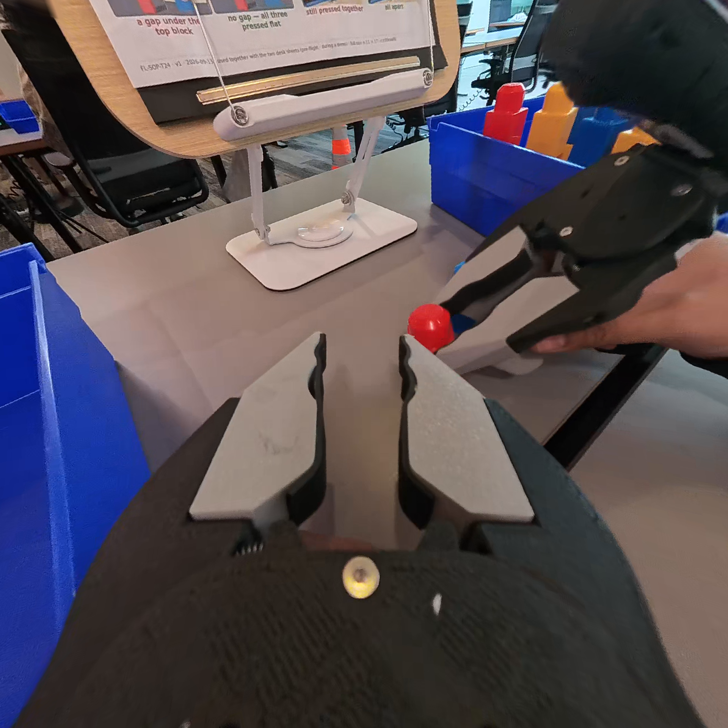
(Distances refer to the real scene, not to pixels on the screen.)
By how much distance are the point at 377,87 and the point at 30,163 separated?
4229 millimetres

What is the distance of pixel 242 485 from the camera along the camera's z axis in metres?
0.068

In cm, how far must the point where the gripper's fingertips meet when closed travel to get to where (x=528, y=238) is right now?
12.4

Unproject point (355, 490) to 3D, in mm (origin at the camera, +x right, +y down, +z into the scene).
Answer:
(-5, 77, 186)

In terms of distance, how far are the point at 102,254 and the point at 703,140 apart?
583mm

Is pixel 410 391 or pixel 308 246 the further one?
pixel 308 246

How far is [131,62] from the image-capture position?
7.78 inches

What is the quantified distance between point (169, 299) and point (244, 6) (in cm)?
25.7

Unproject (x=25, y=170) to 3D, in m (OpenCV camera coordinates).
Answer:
(-1.892, -1.084, 1.710)

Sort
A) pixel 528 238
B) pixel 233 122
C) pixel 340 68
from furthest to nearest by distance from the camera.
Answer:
1. pixel 340 68
2. pixel 233 122
3. pixel 528 238

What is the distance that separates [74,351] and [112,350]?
0.448 ft

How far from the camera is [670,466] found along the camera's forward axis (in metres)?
0.182

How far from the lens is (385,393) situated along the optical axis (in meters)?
0.234

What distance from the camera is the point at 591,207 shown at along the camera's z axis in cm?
15.7

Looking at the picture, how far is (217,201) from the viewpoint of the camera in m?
2.655

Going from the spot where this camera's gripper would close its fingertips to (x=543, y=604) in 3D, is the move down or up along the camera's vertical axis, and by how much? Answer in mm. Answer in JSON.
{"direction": "down", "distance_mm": 52}

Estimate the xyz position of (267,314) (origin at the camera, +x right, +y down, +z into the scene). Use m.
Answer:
(-0.098, -0.051, 0.310)

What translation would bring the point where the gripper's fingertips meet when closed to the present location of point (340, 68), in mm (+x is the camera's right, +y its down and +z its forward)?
(-20, -239, 110)

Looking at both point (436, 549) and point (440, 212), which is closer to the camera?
point (436, 549)

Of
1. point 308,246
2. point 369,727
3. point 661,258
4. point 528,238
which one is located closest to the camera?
point 369,727

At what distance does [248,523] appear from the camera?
62 millimetres

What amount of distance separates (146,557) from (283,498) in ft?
0.083

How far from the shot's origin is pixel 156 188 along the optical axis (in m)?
1.532

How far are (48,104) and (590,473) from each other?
1874 mm

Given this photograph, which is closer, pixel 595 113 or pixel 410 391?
pixel 410 391

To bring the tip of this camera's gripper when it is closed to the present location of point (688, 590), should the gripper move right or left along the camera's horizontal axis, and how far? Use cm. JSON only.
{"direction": "right", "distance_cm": 15.3}

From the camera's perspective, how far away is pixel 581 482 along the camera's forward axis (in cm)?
17.9
